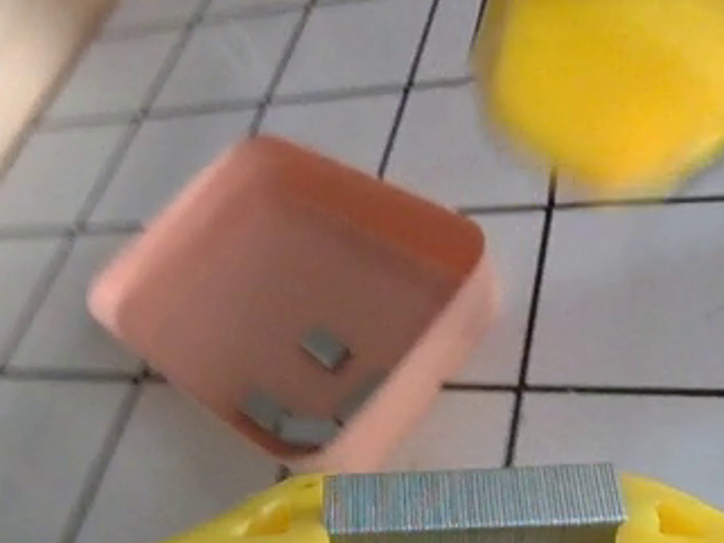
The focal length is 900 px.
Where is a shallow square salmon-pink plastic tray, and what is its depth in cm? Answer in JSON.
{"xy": [283, 246], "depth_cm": 47.7}
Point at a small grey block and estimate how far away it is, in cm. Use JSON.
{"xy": [540, 523], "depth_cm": 7.8}
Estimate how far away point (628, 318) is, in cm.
38.4
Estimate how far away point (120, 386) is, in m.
0.453
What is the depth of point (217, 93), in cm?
59.7
